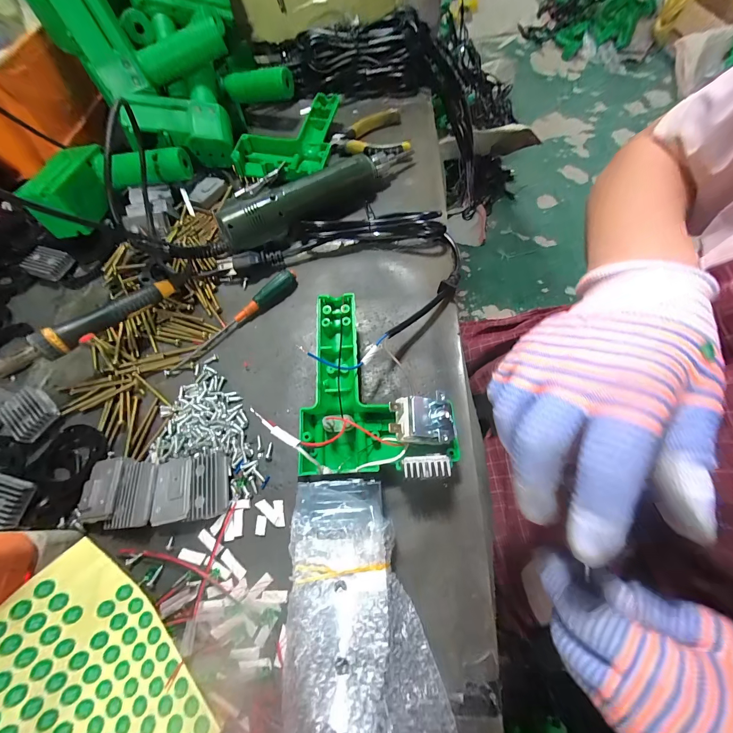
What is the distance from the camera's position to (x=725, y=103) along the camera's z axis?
20.7cm

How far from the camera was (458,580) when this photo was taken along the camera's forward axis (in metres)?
0.228

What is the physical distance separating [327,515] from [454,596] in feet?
0.343

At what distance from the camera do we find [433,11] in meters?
0.524

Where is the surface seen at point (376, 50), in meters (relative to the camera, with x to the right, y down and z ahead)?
(0.014, -0.460, 0.476)

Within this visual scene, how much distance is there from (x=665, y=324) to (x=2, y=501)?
1.459ft

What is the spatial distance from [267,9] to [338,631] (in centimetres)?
77.5

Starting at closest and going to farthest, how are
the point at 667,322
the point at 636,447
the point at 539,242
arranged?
1. the point at 636,447
2. the point at 667,322
3. the point at 539,242

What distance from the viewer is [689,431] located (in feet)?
0.488

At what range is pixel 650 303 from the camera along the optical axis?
0.586 feet

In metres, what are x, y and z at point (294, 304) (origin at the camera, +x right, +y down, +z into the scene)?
(-0.074, -0.064, 0.336)

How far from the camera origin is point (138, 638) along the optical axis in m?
0.216

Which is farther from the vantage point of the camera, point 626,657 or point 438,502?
point 438,502

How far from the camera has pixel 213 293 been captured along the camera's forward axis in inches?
13.73

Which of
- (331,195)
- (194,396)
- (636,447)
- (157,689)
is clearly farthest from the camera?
(331,195)

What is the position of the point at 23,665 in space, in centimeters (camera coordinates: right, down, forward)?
(-20.0, 17.5, 19.1)

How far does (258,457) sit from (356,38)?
59.5 cm

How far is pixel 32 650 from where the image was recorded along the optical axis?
0.195m

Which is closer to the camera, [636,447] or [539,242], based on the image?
[636,447]

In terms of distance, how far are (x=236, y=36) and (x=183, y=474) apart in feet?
1.970

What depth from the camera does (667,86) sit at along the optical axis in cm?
169.9

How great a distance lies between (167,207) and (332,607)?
435 mm
